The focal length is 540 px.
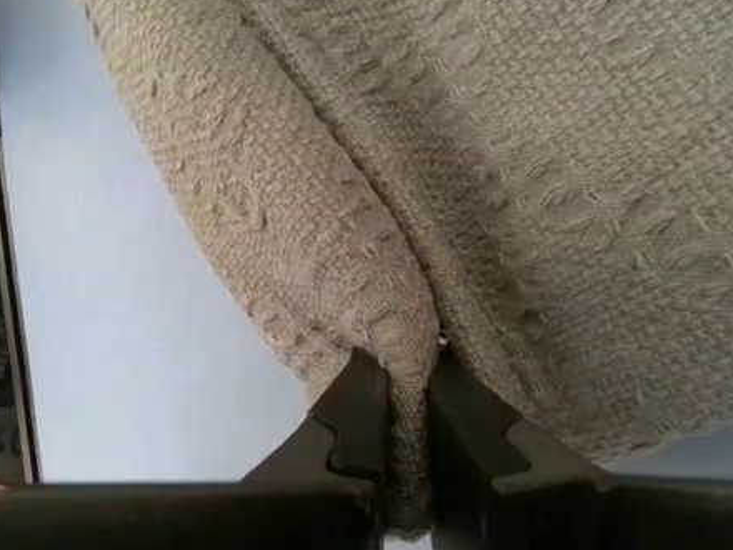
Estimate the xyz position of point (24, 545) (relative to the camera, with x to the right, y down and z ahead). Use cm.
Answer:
(-2.2, 1.7, 3.3)

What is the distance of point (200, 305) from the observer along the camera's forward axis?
0.154 m

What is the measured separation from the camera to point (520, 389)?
0.112 meters

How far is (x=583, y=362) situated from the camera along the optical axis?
11.3 centimetres

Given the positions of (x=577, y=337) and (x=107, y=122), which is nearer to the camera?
(x=577, y=337)

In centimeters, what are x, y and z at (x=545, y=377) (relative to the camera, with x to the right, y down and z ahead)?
(3.7, 2.2, 11.5)

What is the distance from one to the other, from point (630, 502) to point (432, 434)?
0.048 metres

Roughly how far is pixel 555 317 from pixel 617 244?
1.9cm

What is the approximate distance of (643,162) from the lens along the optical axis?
106 mm

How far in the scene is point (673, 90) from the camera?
0.104 meters

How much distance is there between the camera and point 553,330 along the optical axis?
0.373 ft

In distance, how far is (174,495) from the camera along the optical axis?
33mm

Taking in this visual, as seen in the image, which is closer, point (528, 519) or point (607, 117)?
point (528, 519)

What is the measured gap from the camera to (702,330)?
0.343 feet

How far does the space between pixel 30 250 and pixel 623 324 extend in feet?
0.627

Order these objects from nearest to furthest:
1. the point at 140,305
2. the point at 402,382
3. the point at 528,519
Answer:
the point at 528,519 < the point at 402,382 < the point at 140,305

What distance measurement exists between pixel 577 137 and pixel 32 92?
0.587 ft

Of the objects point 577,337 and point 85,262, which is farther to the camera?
point 85,262

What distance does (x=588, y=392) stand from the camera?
11.3 cm

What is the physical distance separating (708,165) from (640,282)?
0.079 feet

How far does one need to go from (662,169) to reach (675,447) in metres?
0.057

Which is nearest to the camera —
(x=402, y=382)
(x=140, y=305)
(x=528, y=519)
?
(x=528, y=519)

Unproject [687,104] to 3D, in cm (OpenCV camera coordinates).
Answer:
(6.0, -3.2, 10.3)
